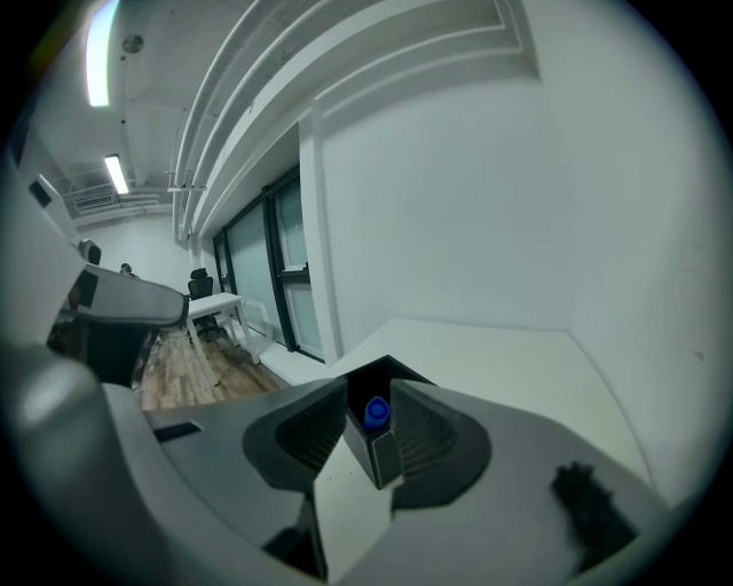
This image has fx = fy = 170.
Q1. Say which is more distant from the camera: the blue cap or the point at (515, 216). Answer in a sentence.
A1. Comparing how far the blue cap and the point at (515, 216) are from the camera, the farther is the point at (515, 216).

